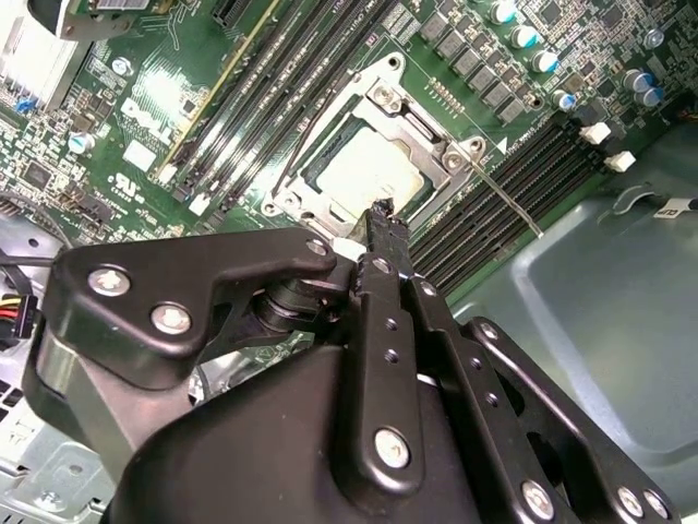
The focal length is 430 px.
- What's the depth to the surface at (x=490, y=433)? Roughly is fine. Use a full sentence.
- The scene depth at the surface at (x=490, y=433) is 0.07 m.
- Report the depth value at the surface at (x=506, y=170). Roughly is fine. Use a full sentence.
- Seen from the camera, the surface at (x=506, y=170) lies at a depth of 0.21 m.
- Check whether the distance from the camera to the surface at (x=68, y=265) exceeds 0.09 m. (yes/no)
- no
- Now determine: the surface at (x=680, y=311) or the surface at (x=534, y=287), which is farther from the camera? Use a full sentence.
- For the surface at (x=680, y=311) versus the surface at (x=534, y=287), the deeper object is the surface at (x=534, y=287).
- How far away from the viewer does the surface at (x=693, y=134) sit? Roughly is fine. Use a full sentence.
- The distance between the camera and the surface at (x=693, y=134) comes out to 0.19 m.
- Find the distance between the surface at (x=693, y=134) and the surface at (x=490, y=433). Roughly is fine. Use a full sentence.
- Measured in 3D, the distance from the surface at (x=693, y=134) to the surface at (x=490, y=433) is 0.20 m.
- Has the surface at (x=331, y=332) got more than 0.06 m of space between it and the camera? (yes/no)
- yes
